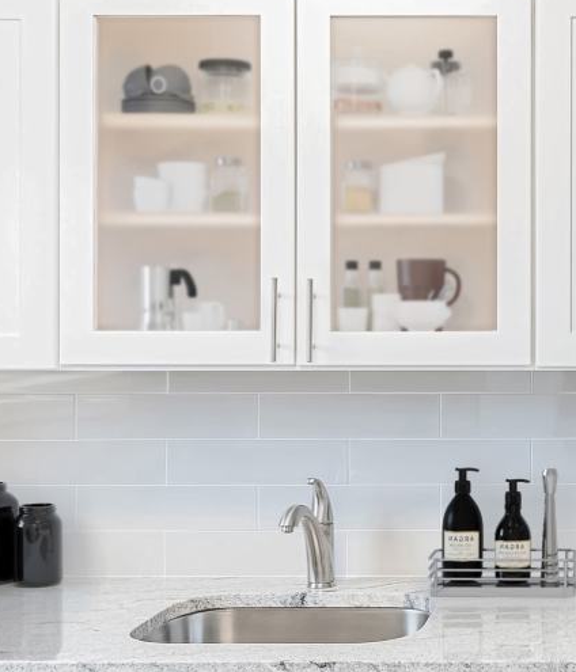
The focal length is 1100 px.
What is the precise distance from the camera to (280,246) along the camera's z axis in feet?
6.94

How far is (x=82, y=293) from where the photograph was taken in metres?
2.11

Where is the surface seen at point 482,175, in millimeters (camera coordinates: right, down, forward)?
(377, -310, 2146)

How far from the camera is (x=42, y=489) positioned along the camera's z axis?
2.45m

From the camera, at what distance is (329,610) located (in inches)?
88.5

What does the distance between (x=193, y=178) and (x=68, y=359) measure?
0.43 meters

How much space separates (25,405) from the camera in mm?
2459

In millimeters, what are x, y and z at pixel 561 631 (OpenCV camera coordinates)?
(483, 523, 1937)

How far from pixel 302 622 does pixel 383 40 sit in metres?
1.18

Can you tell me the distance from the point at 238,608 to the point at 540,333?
82 centimetres

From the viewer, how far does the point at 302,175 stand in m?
2.12

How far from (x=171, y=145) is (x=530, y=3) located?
2.43 feet

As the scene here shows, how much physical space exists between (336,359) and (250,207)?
1.11 feet

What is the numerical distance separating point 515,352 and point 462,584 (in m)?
0.49

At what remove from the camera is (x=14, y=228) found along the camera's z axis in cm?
212

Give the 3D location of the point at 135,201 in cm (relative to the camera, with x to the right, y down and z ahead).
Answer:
(-30, -26, 215)

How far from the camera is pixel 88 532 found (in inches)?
96.3

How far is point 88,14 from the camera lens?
2.13 meters
